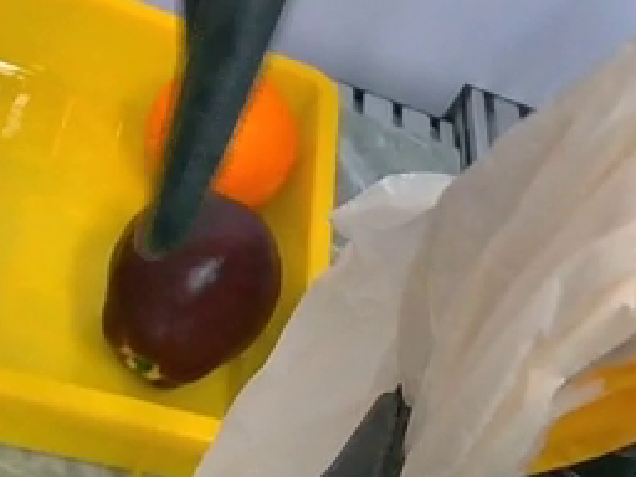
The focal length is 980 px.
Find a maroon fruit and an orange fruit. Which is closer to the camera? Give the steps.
Maroon fruit: at (182, 311), depth ≈ 40.6 cm
Orange fruit: at (259, 160), depth ≈ 48.4 cm
Comparison: 40.6 < 48.4
Answer: maroon fruit
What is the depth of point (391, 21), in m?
0.66
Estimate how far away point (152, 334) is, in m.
0.41
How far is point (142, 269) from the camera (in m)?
0.41
